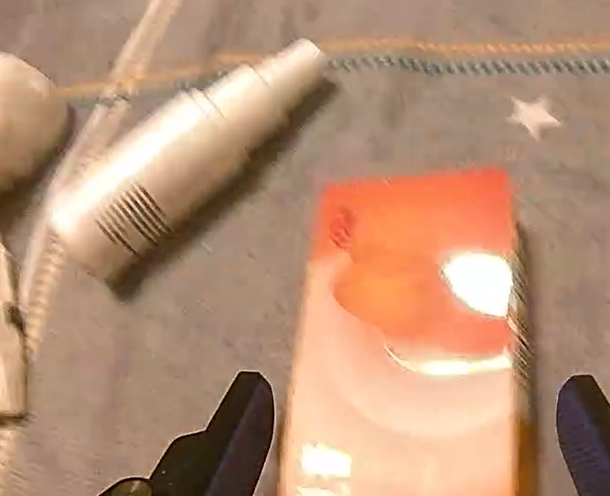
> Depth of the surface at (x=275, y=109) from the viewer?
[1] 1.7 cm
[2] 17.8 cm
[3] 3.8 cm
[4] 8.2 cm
2
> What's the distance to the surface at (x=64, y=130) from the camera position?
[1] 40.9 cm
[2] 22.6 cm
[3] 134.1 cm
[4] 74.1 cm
2
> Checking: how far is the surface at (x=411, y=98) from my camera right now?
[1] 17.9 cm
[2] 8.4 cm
1
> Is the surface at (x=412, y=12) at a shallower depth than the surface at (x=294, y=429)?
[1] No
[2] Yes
1
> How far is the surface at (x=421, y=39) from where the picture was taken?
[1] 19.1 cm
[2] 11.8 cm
1
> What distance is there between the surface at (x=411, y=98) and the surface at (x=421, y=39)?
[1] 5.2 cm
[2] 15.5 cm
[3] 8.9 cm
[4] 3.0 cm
4
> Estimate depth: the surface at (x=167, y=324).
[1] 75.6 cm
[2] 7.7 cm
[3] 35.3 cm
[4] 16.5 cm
4
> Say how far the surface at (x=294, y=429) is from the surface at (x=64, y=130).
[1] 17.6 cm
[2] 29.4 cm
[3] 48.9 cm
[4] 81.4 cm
1
